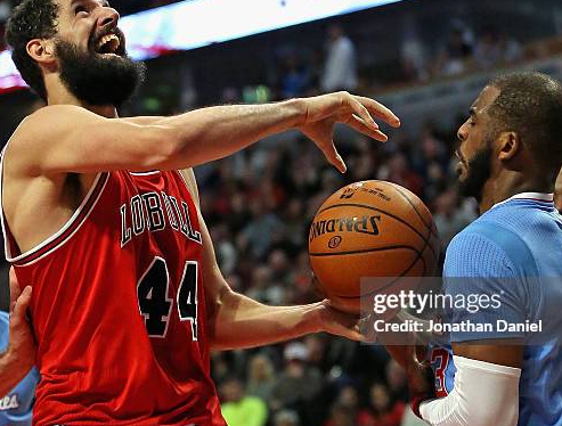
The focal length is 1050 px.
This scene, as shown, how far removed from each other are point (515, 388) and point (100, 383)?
3.86 ft

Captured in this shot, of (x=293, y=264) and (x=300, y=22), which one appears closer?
(x=293, y=264)

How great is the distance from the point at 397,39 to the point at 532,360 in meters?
13.6

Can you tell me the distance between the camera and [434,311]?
3186mm

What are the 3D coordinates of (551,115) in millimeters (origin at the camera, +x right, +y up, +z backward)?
(779, 281, -3016)

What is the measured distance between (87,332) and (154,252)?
31cm

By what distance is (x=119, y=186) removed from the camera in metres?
3.19

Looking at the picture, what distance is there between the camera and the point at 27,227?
3.11m

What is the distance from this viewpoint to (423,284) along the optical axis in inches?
128

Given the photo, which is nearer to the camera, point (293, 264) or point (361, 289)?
point (361, 289)

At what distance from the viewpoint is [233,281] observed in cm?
1172

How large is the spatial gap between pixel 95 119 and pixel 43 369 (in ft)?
2.55

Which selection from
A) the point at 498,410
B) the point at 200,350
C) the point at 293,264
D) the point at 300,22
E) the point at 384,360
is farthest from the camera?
the point at 300,22

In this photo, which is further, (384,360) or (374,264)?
(384,360)

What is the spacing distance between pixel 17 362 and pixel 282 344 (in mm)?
7372

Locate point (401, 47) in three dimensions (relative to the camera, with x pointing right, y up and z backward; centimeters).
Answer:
(185, 254, -1606)

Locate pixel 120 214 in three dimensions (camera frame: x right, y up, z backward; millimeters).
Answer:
(-479, -5, -3131)

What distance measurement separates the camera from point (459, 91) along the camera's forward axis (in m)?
14.2

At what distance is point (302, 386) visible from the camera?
937cm

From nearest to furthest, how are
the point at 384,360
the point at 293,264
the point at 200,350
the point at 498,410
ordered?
the point at 498,410, the point at 200,350, the point at 384,360, the point at 293,264

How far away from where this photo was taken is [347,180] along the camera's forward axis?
1293 centimetres

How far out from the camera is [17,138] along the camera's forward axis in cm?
314

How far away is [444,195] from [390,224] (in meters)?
7.98
